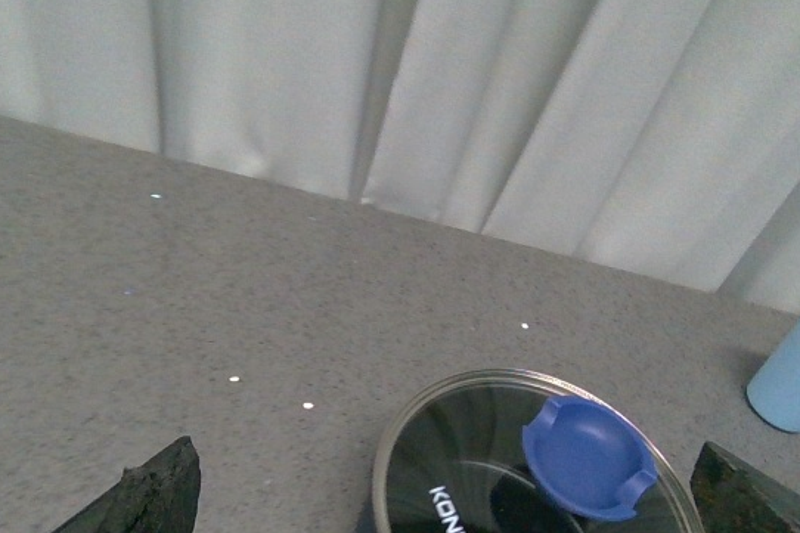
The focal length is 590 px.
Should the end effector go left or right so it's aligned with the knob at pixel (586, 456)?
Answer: The knob at pixel (586, 456)? right.
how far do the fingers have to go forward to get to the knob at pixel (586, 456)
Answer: The knob at pixel (586, 456) is 123 millimetres ahead.
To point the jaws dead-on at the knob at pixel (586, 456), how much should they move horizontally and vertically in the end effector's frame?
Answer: It's 78 millimetres to the right and 101 millimetres down.
